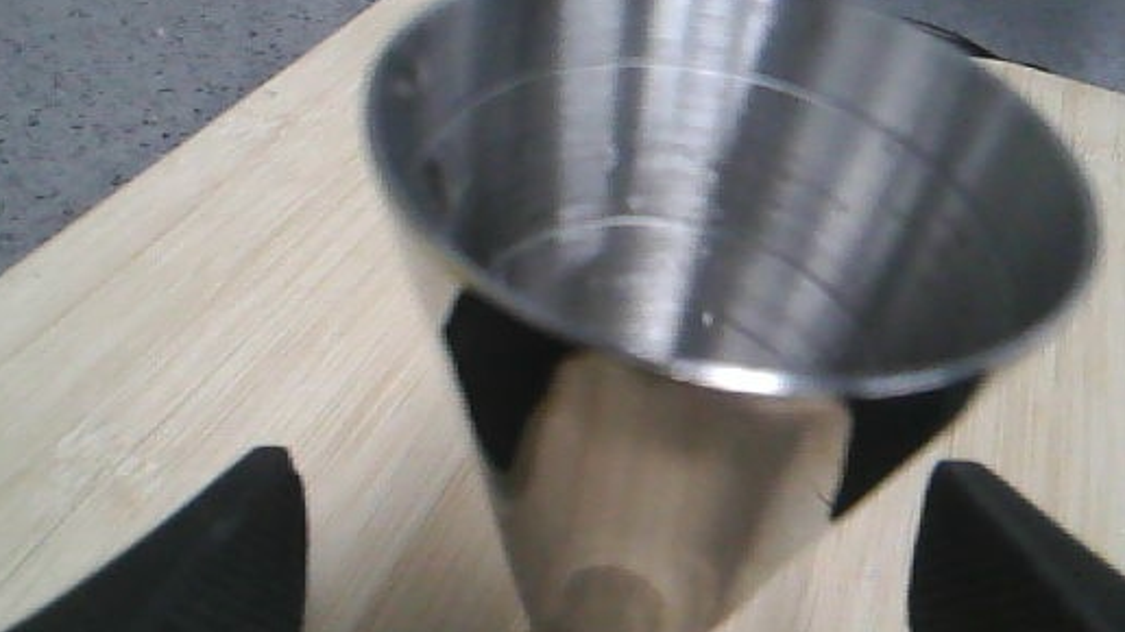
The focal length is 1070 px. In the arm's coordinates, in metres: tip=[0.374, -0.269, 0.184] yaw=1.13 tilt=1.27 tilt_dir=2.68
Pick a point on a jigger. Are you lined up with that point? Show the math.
Jigger: at (742, 223)
Spot straight below the gripper: (617, 527)
Gap right in the image: about 0.006 m
Gap up in the image: about 0.002 m
Image right, in the arm's axes = (cos(yaw), sin(yaw)) = (cos(1.13), sin(1.13)) = (0.427, 0.904)
Image up, in the arm's axes = (-sin(yaw), cos(yaw)) = (-0.904, 0.427)
Move = gap right * image right + gap up * image up = 0.006 * (0.427, 0.904) + 0.002 * (-0.904, 0.427) = (0.001, 0.006) m
New position = tip + move = (0.374, -0.269) + (0.001, 0.006) = (0.375, -0.263) m
Distance to move = sqrt(0.001^2 + 0.006^2) = 0.006 m
Lined up (within 0.02 m)? 0.006 < 0.02, so yes
